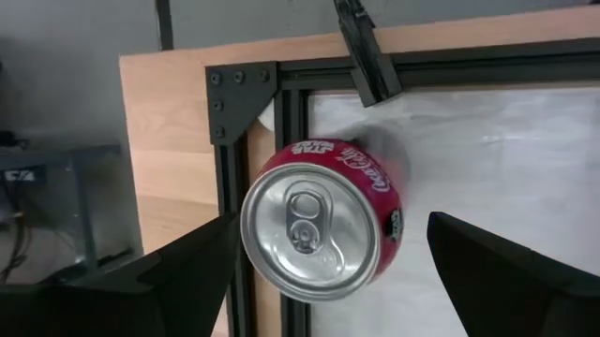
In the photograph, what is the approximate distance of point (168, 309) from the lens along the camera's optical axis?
0.062 metres

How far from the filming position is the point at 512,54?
0.564 ft

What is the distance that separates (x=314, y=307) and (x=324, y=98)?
18.0 centimetres

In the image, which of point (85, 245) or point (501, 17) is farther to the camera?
point (85, 245)

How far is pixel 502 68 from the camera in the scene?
177 mm

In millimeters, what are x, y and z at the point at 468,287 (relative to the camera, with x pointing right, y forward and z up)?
(45, 82, -32)

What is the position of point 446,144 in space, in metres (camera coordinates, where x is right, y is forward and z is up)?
(0.097, 0.203, 0.018)

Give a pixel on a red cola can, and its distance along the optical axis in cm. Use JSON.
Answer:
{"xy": [322, 220], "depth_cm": 15.3}

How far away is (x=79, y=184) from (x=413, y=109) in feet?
5.118

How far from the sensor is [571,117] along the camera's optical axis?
175mm

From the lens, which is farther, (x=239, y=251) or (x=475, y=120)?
(x=239, y=251)

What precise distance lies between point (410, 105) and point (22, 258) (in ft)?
7.234

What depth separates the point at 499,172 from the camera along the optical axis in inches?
7.64

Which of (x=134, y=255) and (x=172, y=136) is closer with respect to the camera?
(x=172, y=136)

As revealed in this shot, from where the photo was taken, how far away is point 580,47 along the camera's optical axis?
16.1 centimetres

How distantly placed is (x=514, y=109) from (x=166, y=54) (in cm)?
28.0

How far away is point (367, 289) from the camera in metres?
0.245

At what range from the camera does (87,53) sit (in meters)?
1.389
